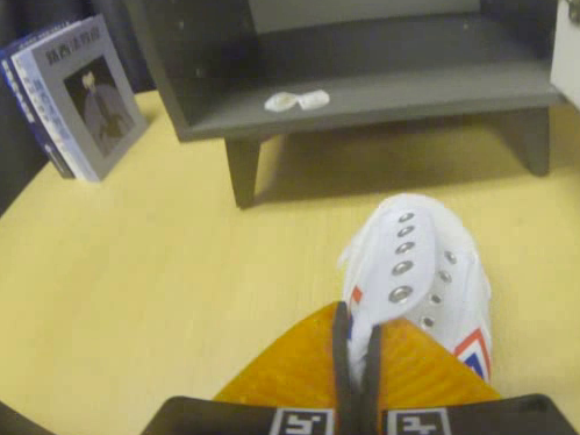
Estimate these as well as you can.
**Question:** distance from camera to the surface at (255, 0), in m?
**Answer:** Looks like 0.474 m.

**Question:** Which is the closer of the two, the surface at (477, 406) or the surface at (542, 213)?
**Answer:** It's the surface at (477, 406).

**Question:** Camera-to-surface at (495, 81) range, in m?
**Answer:** Depth: 0.283 m.

**Question:** Depth to the surface at (366, 202), please. Measure in m.
**Answer:** The surface at (366, 202) sits about 0.382 m away.

**Question:** what is distance between the surface at (495, 81) and the surface at (477, 406)
Measure in m.
**Answer:** That's roughly 0.318 m.

**Question:** ok so the surface at (163, 320) and the surface at (491, 71), which one is further away from the camera in this shot
**Answer:** The surface at (163, 320) is farther.

